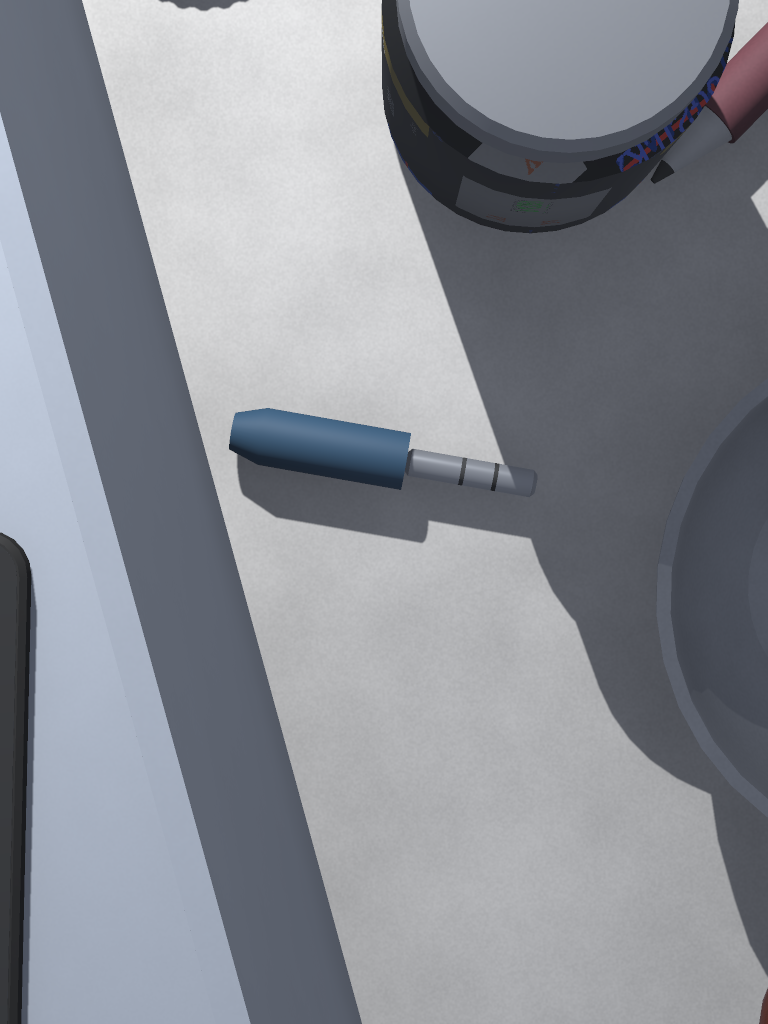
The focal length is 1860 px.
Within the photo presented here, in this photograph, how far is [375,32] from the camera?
1.404ft

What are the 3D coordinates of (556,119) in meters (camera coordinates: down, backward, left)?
(-0.070, -0.332, -0.031)

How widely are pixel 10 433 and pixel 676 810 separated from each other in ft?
0.58

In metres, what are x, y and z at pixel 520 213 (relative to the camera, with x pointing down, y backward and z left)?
(-0.063, -0.393, -0.029)

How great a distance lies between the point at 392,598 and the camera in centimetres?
43.0

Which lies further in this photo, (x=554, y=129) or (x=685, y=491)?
(x=685, y=491)

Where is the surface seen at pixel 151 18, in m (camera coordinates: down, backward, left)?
(-0.114, -0.428, 0.054)

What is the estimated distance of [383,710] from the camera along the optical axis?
1.413 ft

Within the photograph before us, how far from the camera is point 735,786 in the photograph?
0.39 metres

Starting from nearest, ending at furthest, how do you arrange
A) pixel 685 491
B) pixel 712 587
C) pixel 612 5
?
pixel 612 5, pixel 685 491, pixel 712 587

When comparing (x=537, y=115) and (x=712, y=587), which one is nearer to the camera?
(x=537, y=115)

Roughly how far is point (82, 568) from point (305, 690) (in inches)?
2.31

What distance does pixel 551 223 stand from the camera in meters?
0.41

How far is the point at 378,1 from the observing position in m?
0.43

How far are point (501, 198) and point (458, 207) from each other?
0.03 meters

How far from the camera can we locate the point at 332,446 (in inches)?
16.39

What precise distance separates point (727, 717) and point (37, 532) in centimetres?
16.2

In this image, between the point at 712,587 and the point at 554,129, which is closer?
the point at 554,129

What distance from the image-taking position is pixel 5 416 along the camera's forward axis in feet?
1.40

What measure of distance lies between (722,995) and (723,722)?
0.07 metres

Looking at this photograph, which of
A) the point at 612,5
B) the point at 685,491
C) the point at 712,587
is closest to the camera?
the point at 612,5

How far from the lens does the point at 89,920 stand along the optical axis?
1.406ft
